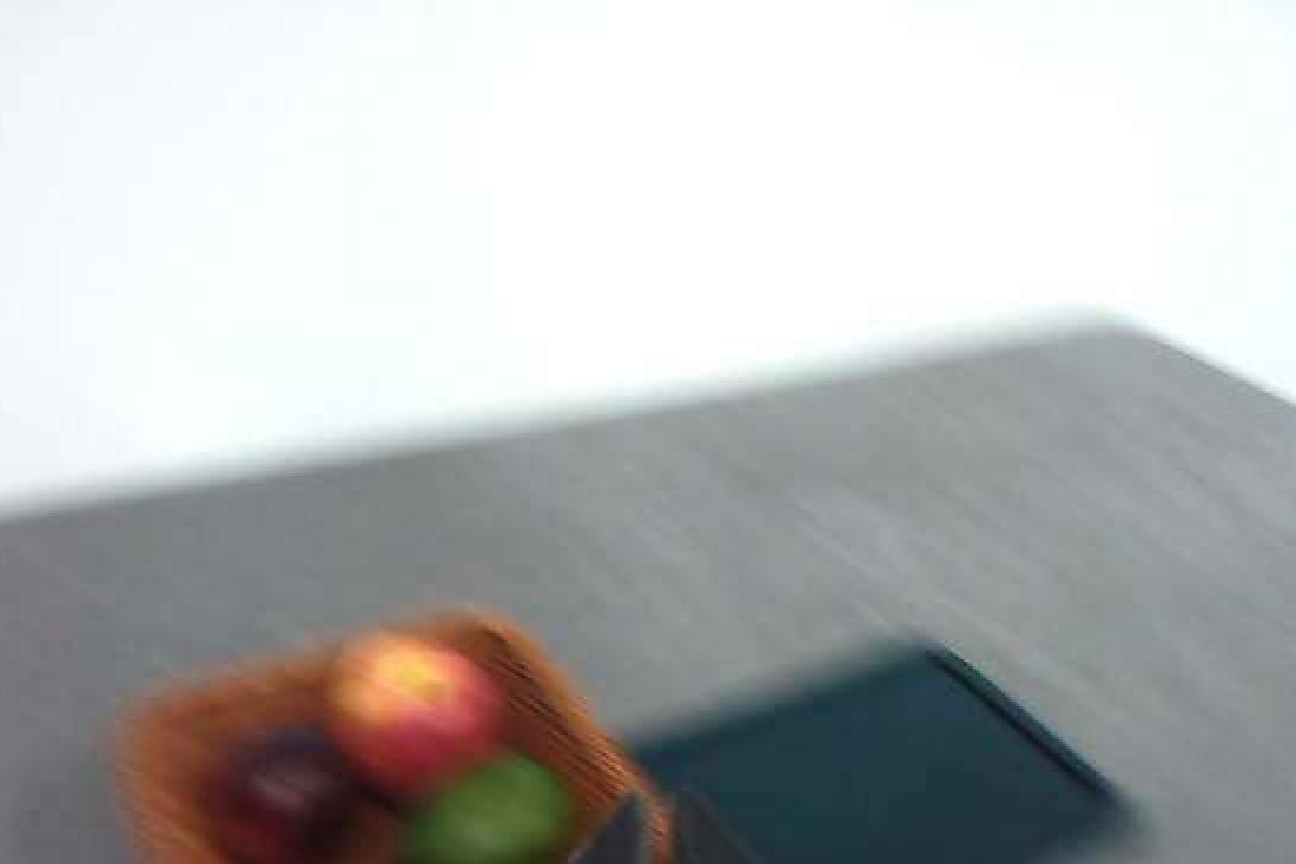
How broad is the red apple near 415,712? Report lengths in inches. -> 3 in
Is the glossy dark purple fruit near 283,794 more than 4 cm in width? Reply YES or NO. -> YES
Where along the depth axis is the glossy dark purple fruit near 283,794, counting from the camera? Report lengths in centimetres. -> 45 cm
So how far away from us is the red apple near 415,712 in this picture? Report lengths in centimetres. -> 48 cm
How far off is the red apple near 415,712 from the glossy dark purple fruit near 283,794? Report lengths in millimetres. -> 64 mm
